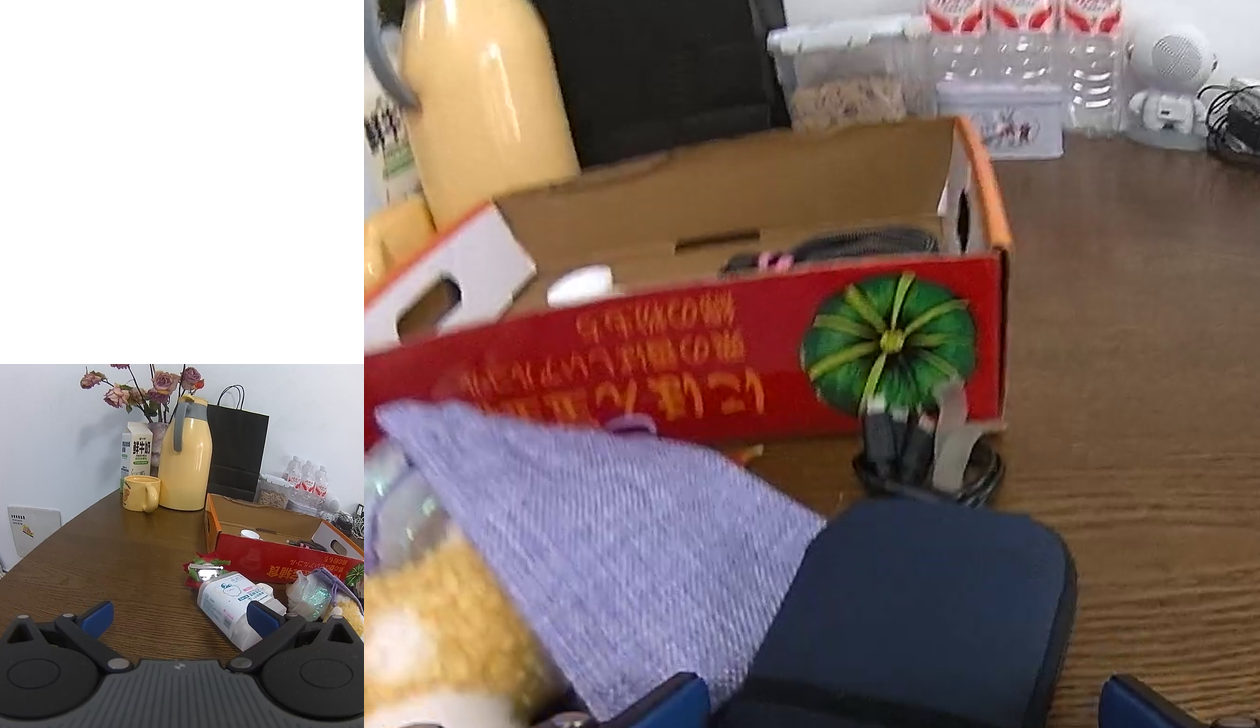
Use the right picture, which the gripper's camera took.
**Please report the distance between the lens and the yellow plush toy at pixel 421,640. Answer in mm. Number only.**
137

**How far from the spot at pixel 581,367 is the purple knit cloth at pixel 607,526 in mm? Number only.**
87

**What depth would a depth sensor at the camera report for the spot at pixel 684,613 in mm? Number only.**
160

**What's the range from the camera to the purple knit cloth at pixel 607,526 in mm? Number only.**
177

